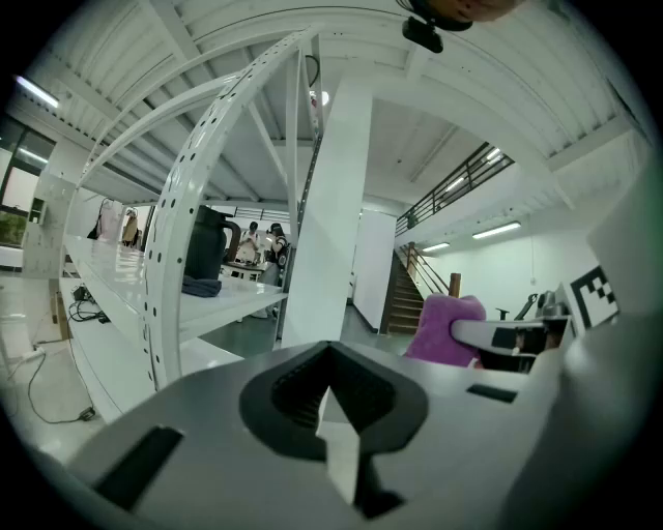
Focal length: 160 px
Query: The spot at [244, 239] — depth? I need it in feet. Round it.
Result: Approximately 9 feet.
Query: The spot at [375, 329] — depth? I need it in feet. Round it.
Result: Approximately 8 feet.
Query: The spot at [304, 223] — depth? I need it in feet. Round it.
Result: Approximately 2 feet.
